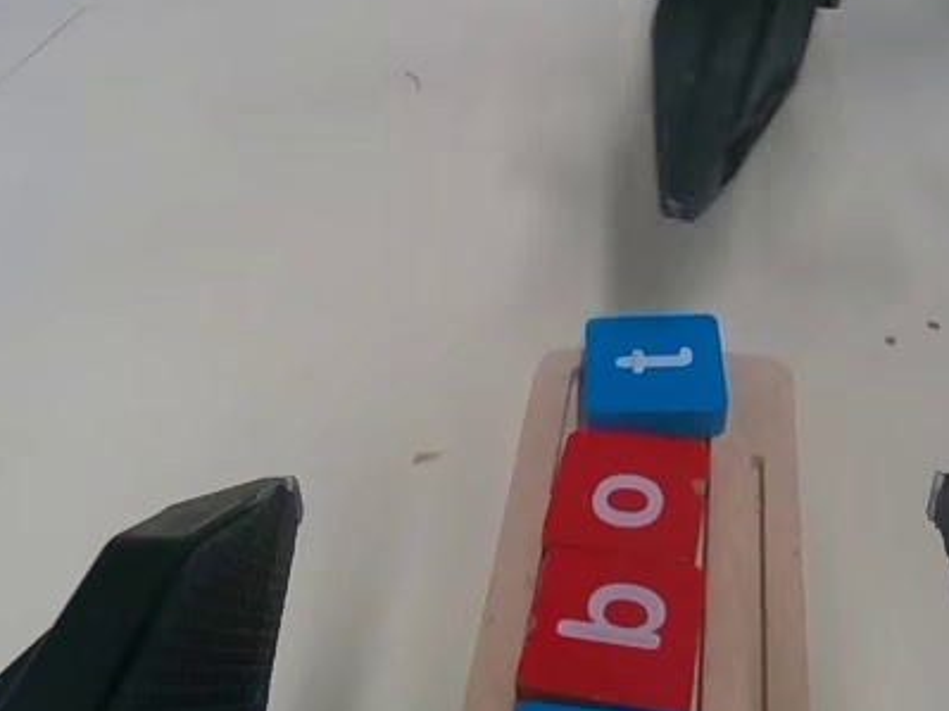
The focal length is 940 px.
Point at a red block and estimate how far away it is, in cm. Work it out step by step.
Pixel: (614, 643)
Endpoints: (534, 620), (697, 641)
Apparent size = sqrt((697 - 534)^2 + (641 - 620)^2) = 164 px
True size ≈ 2.9 cm
Depth = focal length * true size / apparent size = 940 * 2.9 / 164 = 16.6 cm
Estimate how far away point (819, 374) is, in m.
0.224
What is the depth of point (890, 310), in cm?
23.8
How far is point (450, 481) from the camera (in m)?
0.211
